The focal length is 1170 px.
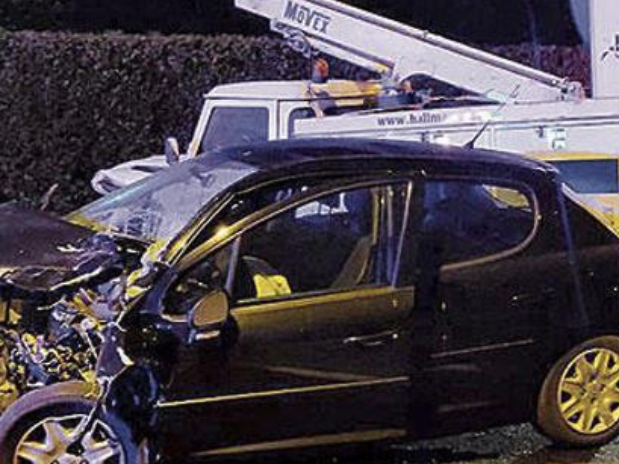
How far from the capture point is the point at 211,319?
4945 millimetres

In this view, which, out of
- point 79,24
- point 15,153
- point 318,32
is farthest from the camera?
point 79,24

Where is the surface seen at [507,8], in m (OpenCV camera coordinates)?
(4.57, -5.17, 26.75)

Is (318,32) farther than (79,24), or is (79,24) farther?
(79,24)

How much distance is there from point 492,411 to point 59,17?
18178 mm

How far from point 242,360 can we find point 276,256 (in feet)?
2.34

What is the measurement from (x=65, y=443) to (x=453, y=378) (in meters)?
1.78

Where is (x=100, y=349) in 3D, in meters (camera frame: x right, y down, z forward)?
(-0.88, 0.50, 5.02)

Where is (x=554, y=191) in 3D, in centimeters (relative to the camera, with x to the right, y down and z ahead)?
(126, -21, 597)

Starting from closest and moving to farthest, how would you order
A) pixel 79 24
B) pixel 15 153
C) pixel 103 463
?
pixel 103 463 → pixel 15 153 → pixel 79 24

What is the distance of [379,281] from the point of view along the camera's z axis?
541 centimetres

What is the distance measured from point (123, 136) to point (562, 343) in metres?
10.8

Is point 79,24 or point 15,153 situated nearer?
point 15,153

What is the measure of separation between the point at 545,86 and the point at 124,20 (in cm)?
1532

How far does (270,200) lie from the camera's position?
5341mm

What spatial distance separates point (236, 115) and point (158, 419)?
226 inches

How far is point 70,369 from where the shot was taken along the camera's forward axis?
17.0 ft

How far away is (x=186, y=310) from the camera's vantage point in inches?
201

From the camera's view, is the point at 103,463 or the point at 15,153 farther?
the point at 15,153

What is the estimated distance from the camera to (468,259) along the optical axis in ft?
18.4

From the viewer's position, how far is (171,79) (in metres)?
16.1

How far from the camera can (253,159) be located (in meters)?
5.81

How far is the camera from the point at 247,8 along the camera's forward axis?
1214 cm
